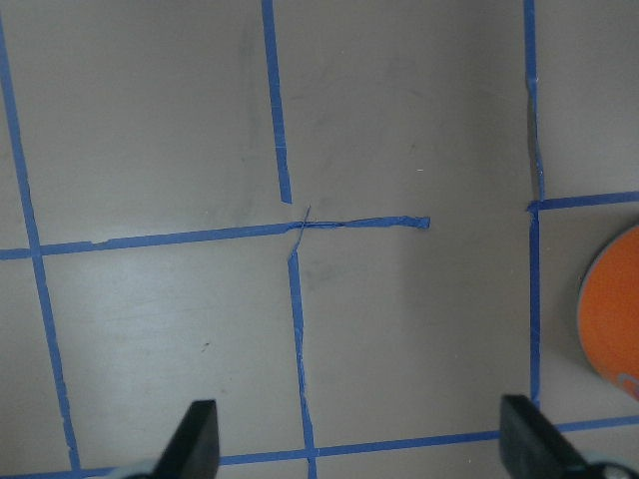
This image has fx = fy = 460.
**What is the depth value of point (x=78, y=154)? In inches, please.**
17 inches.

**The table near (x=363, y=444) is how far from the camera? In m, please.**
0.48 meters.

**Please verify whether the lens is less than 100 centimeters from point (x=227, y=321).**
Yep.

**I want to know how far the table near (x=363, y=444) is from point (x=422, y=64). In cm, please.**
38 centimeters.

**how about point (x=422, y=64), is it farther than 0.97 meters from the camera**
Nope.

